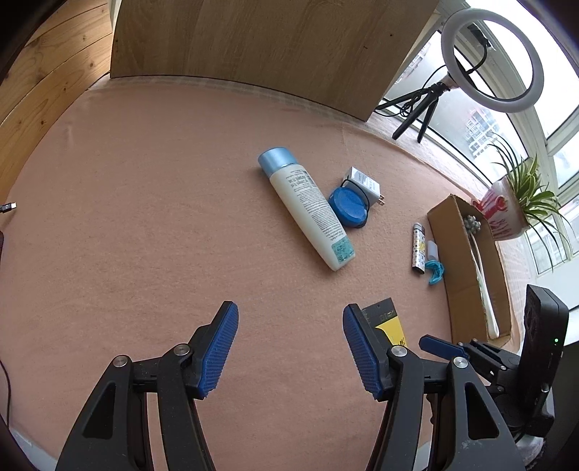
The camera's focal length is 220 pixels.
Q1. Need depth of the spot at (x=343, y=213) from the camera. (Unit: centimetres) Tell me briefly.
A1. From where the picture was taken, the spot at (x=343, y=213) is about 23.9 cm away.

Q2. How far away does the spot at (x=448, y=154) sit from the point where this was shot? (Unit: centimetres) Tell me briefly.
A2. The spot at (x=448, y=154) appears at a camera distance of 59.5 cm.

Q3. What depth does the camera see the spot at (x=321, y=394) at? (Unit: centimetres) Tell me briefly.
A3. The spot at (x=321, y=394) appears at a camera distance of 16.7 cm.

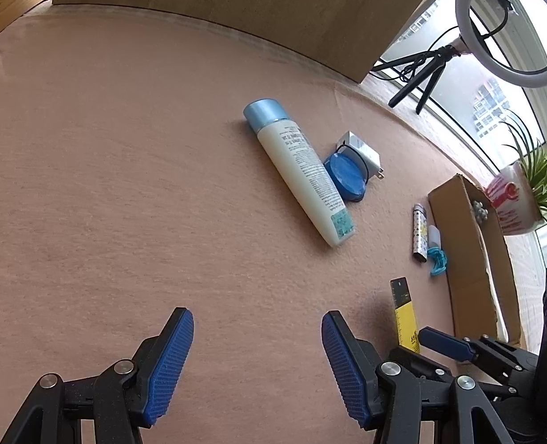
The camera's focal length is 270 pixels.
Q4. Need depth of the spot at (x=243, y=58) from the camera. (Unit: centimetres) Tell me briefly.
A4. From where the picture was taken, the spot at (x=243, y=58) is about 30.2 cm away.

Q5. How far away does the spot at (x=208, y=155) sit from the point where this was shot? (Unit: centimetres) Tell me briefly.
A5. The spot at (x=208, y=155) appears at a camera distance of 21.2 cm.

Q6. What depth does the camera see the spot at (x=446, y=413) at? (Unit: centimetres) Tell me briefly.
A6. The spot at (x=446, y=413) appears at a camera distance of 5.6 cm.

